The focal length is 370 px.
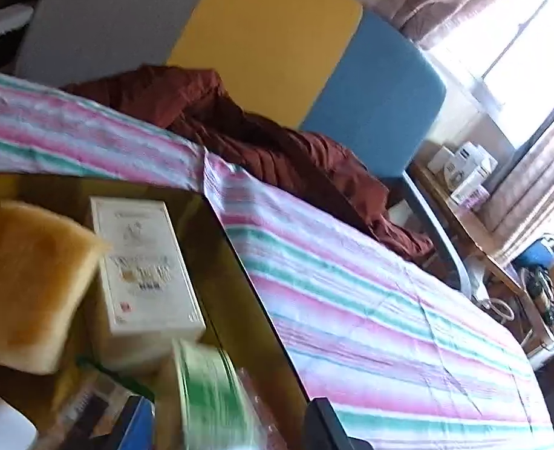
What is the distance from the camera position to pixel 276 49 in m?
0.88

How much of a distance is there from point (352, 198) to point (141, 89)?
1.256 feet

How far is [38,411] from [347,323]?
0.29 m

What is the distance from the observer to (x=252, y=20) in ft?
2.72

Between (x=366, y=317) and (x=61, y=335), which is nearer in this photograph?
(x=61, y=335)

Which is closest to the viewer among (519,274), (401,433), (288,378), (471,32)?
(288,378)

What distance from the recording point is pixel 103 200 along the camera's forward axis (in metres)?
0.21

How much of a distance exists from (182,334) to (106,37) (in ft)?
2.83

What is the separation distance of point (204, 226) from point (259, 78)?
74.2cm

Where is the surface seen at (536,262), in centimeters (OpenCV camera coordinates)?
(155.4, 12.2, 182.1)

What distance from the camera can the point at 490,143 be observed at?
58.22 inches

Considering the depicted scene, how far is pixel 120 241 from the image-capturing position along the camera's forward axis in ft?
0.64

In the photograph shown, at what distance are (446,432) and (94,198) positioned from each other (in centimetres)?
41.5

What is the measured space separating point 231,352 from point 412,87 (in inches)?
40.73

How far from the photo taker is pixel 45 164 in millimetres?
283

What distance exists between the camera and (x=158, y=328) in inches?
6.61

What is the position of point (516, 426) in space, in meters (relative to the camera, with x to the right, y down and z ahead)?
(0.439, 0.312, 0.481)

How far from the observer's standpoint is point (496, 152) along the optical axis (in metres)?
1.50

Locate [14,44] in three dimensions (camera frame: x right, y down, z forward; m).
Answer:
(-0.621, -0.509, 0.691)

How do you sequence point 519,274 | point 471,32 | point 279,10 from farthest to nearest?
point 519,274
point 471,32
point 279,10

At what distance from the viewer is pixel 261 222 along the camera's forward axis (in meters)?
0.40

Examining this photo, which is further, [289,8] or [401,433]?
[289,8]

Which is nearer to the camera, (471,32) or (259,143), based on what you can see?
(259,143)
